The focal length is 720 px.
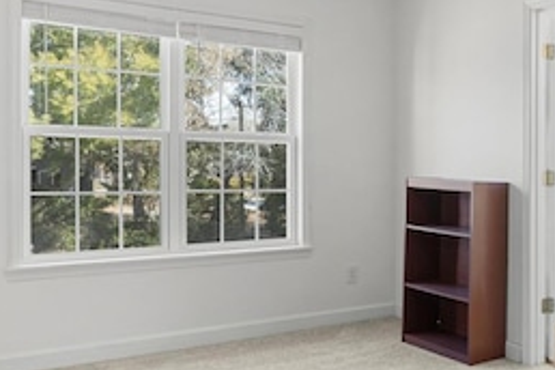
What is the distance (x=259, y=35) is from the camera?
4.69 meters

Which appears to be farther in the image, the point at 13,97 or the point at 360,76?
the point at 360,76

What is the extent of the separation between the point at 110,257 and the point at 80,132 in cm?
72

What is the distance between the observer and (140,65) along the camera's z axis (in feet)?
14.8

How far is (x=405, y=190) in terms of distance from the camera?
4865 mm

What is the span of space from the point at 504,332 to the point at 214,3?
263 cm

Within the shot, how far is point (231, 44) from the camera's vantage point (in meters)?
4.63

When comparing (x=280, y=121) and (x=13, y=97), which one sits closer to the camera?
(x=13, y=97)

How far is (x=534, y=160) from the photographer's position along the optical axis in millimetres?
3821

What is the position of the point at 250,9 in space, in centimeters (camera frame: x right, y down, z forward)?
(-15, -110, 466)

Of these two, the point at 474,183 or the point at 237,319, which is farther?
the point at 237,319

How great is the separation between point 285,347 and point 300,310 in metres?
0.46

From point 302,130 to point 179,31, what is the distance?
977mm

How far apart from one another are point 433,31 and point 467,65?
1.53ft

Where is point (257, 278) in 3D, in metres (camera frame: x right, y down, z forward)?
(-0.11, 0.59, 4.75)

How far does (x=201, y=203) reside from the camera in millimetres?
4692

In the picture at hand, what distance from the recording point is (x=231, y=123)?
4.75 metres

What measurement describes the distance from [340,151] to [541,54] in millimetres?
1618

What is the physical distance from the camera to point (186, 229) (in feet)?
15.2

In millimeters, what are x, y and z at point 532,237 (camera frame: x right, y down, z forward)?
(1413, 296, 3845)

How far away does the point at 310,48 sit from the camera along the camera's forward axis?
4.84m
